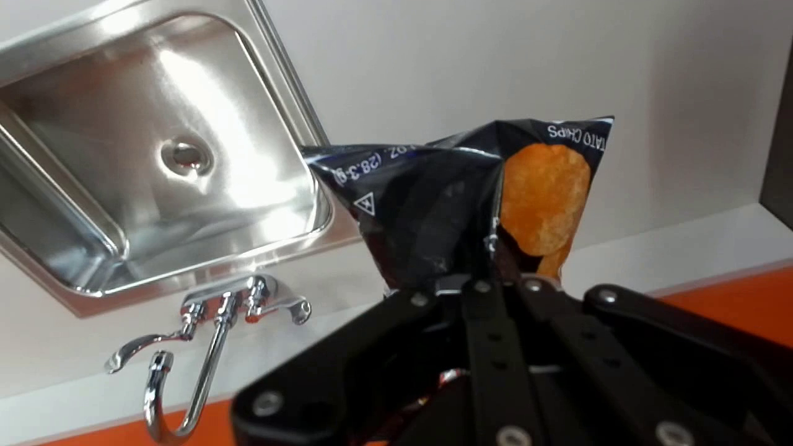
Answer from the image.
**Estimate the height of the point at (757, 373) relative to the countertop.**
17.3 inches

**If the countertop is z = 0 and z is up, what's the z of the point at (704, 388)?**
17.1 inches

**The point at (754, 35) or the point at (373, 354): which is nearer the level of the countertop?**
the point at (754, 35)

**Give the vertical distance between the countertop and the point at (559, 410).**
17.5 inches

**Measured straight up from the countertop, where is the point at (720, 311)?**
5.2 inches

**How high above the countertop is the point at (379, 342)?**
16.6 inches

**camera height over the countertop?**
19.2 inches

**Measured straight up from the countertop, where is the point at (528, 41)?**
0.0 inches

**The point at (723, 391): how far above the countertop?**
17.2 inches

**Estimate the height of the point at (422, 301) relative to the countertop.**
16.0 inches

